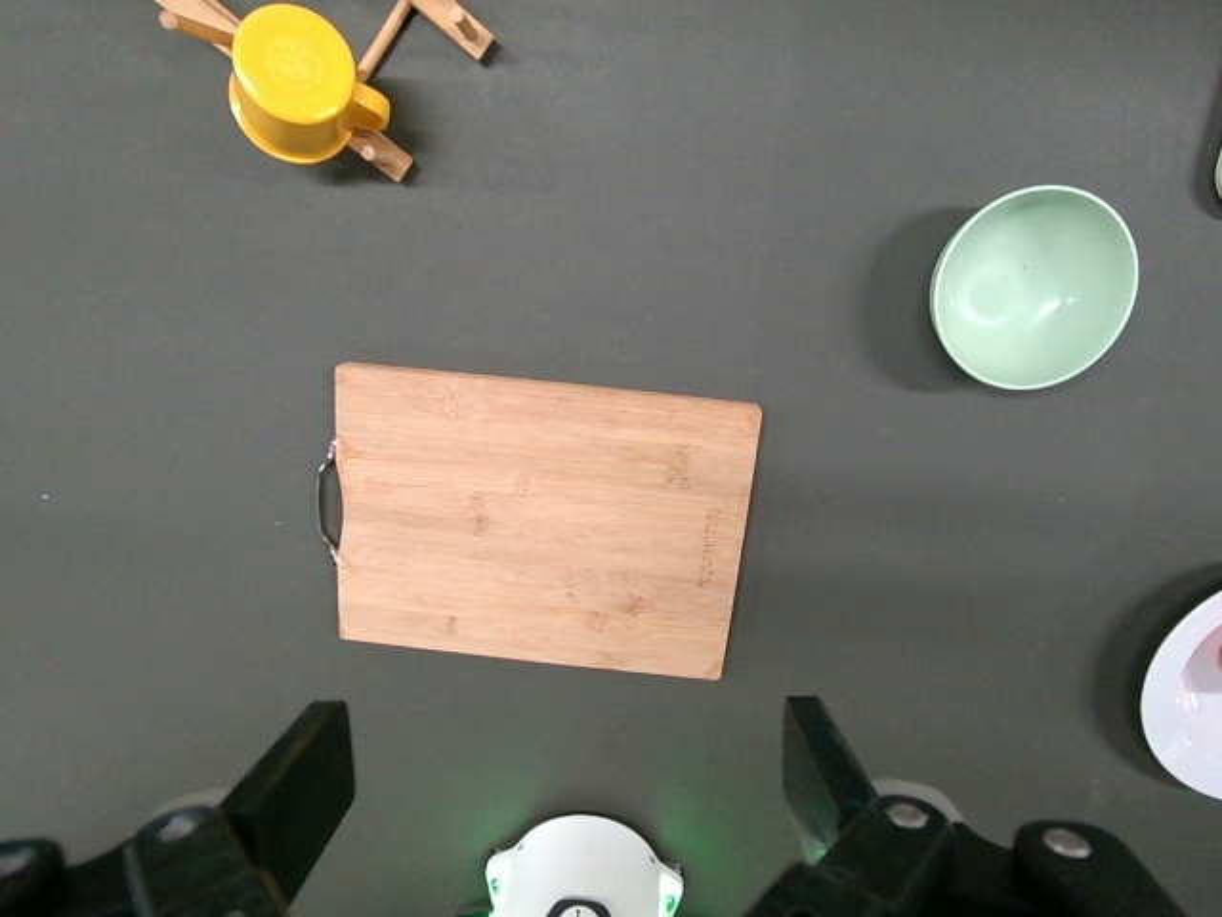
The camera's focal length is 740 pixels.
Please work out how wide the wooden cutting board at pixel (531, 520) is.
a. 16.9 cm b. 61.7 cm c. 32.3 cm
c. 32.3 cm
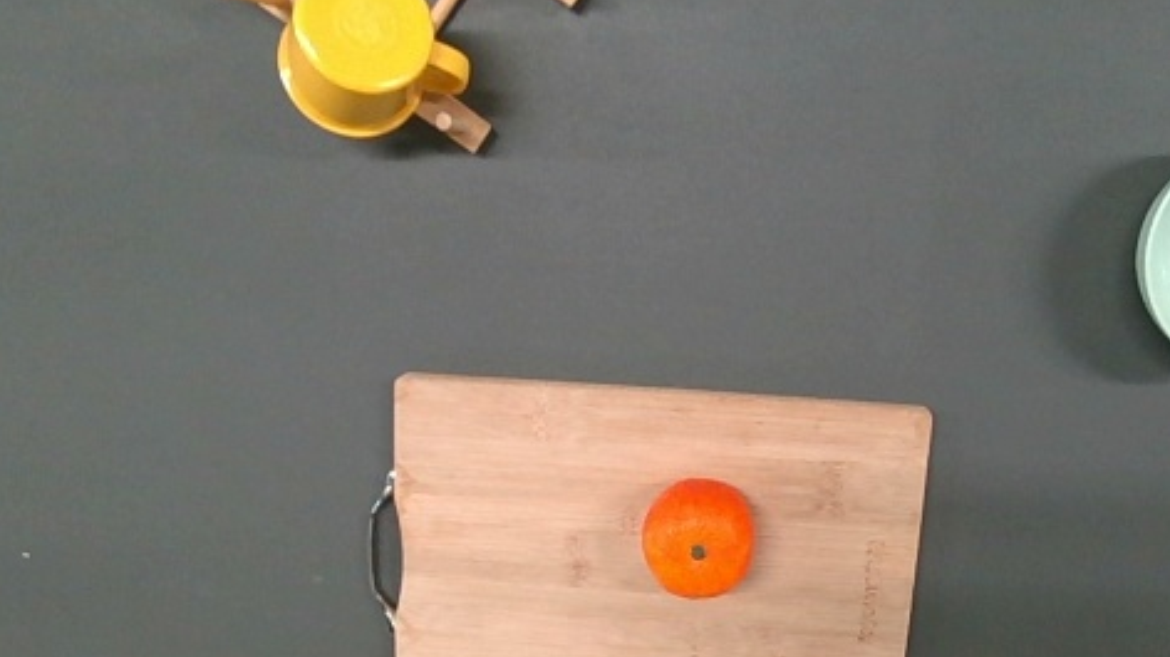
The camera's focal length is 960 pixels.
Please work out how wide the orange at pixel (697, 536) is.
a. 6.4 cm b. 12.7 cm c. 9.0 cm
a. 6.4 cm
